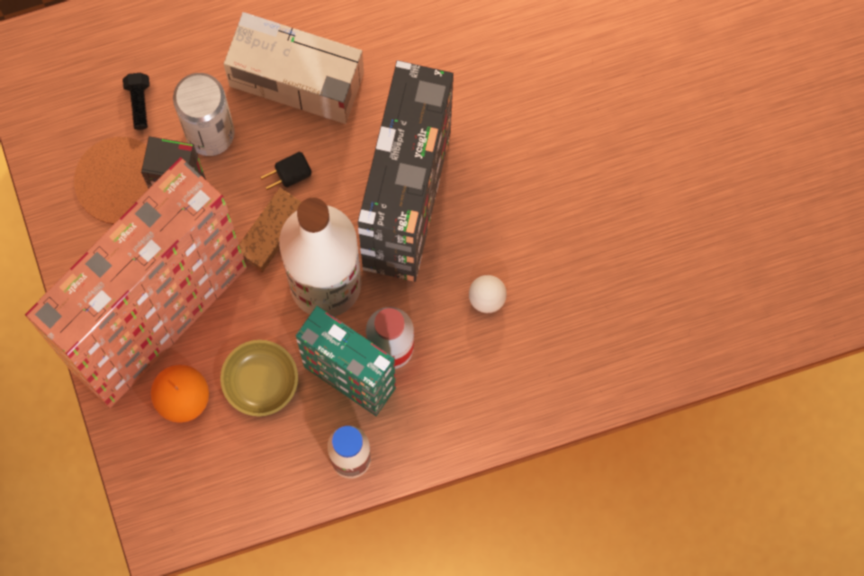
### Please tell me the depth of the coaster at (111, 177) as seen from the camera.
a: 2.45 meters
b: 5.30 meters
c: 24.75 meters
d: 11.46 meters
a

### Is the bowl at (259, 378) at less than 5 meters from the camera?
a: Yes
b: No
a

### How far into the scene is the surface at (261, 378), counting from the camera?
a: 0.76 meters
b: 2.41 meters
c: 1.35 meters
d: 0.43 meters
b

### Report the depth value at the bottle at (349, 452).
a: 0.29 meters
b: 2.28 meters
c: 0.58 meters
d: 1.15 meters
b

### Work out how far the plug at (291, 170) is from the camera's viewpoint.
a: 2.44 meters
b: 5.19 meters
a

